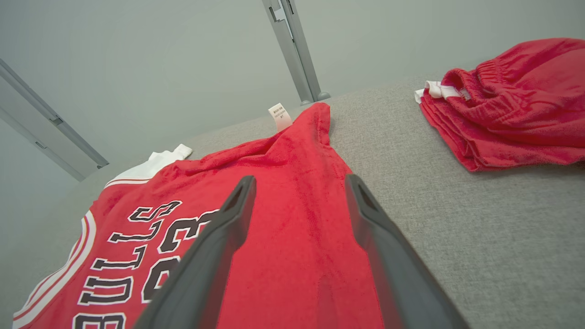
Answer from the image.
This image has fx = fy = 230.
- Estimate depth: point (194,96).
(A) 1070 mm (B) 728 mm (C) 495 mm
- (B)
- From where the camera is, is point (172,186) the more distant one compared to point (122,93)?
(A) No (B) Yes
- (A)
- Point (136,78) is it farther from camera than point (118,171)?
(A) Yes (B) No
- (A)
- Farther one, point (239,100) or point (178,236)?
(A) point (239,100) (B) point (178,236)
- (A)
